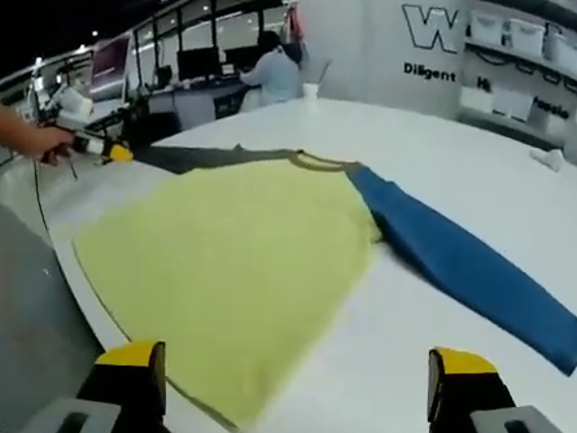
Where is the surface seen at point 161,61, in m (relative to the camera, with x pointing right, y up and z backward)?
(-2.648, 3.243, -4.614)

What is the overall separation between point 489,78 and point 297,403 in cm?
278.9

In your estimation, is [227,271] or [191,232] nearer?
[227,271]

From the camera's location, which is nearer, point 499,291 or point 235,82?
point 499,291

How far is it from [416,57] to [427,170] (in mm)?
2375

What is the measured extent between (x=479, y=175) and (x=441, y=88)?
7.428 ft

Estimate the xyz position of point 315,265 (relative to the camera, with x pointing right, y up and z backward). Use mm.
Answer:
(28, -49, -273)

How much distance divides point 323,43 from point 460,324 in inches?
110.74

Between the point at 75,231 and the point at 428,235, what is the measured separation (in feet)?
1.701

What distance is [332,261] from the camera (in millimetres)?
278

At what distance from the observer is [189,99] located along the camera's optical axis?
2246mm

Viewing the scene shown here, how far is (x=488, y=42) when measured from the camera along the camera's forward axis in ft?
4.214

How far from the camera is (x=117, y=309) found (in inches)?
8.81

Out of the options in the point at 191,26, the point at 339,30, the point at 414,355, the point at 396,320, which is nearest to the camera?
the point at 414,355

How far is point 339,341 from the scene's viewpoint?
0.200 meters

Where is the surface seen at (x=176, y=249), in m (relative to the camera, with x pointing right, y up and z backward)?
(-0.130, -0.038, -0.300)

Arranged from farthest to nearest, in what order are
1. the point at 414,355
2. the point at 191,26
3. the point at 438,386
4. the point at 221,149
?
the point at 191,26 → the point at 221,149 → the point at 414,355 → the point at 438,386

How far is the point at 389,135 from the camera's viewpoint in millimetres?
673

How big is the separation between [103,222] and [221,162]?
257 millimetres

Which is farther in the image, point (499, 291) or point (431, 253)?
point (431, 253)

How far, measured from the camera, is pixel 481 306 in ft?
0.678

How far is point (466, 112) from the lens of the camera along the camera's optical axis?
5.414 feet

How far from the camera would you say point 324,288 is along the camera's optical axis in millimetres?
248
